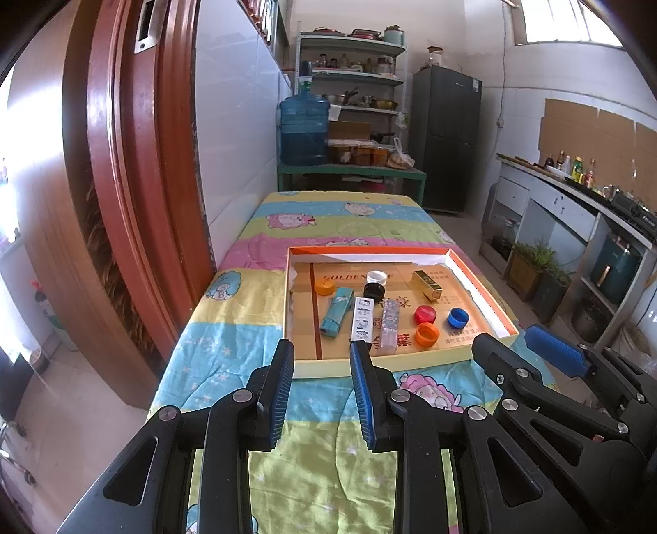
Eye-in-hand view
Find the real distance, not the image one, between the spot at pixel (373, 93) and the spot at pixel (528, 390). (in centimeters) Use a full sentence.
The vector from the spot at pixel (373, 93) to the spot at pixel (528, 390) has a length of 273.7 cm.
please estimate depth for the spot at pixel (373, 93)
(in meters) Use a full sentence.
In camera coordinates, the spot at pixel (373, 93) has a depth of 1.978 m.
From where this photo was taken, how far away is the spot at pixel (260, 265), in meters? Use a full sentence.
Seen from the camera, the spot at pixel (260, 265) lies at a depth of 0.424 m.
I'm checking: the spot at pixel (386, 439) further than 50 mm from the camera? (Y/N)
Y
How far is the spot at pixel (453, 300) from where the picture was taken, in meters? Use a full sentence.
The range from the camera to the spot at pixel (453, 300) is 0.358 m.
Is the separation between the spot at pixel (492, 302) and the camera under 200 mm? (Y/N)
N
